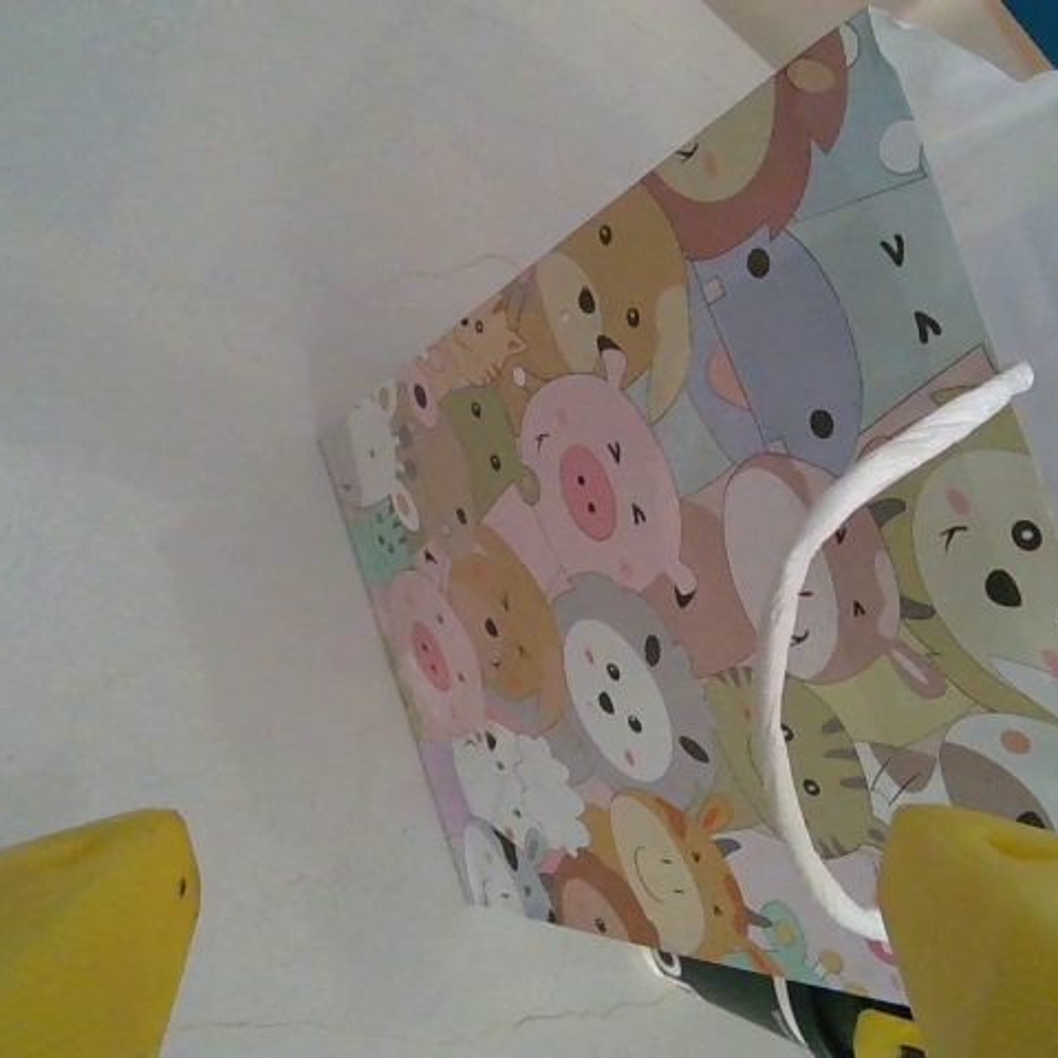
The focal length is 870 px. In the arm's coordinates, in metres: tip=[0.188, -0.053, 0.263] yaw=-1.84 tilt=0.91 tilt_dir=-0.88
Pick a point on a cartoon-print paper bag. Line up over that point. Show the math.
Cartoon-print paper bag: at (578, 486)
Spot straight below the gripper: (96, 789)
Gap right in the picture ~ 0.088 m
Gap up in the picture ~ 0.082 m
Picture right, in the arm's axes = (cos(yaw), sin(yaw)) = (cos(-1.84), sin(-1.84)) = (-0.266, -0.964)
Picture up, in the arm's axes = (-sin(yaw), cos(yaw)) = (0.964, -0.266)
Move = gap right * picture right + gap up * picture up = 0.088 * (-0.266, -0.964) + 0.082 * (0.964, -0.266) = (0.056, -0.107) m
Target = tip + move = (0.188, -0.053) + (0.056, -0.107) = (0.244, -0.160) m
Distance to move = sqrt(0.056**2 + (-0.107)**2) = 0.121 m
Already lined up (within 0.02 m)? 0.121 >= 0.02, so no
